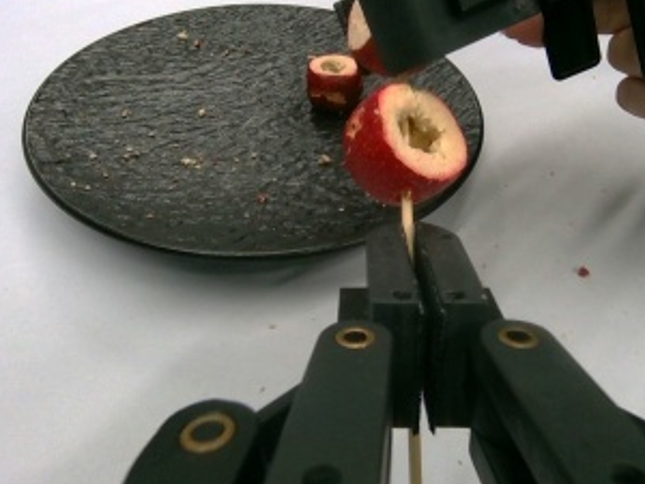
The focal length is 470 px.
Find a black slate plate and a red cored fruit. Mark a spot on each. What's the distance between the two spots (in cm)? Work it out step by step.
Black slate plate: at (175, 134), depth ≈ 21.8 cm
Red cored fruit: at (334, 74), depth ≈ 23.1 cm
Offset in the image plane ≈ 8.1 cm
Depth offset = 23.1 - 21.8 = 1.3 cm
Distance = √(offset in the image plane² + depth offset²) = √(8.1² + 1.3²) = 8.2 cm
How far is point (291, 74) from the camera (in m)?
0.263
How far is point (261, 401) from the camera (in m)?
0.150
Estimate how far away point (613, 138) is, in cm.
26.4
